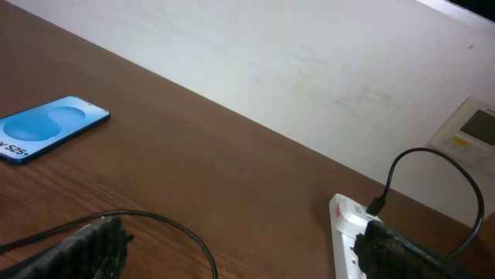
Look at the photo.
### Do we move right or left to line up with the phone at pixel <45, 126>?
Should be left.

### What forward advance puts the fingertips level with the phone at pixel <45, 126>?
9.1 inches ahead.

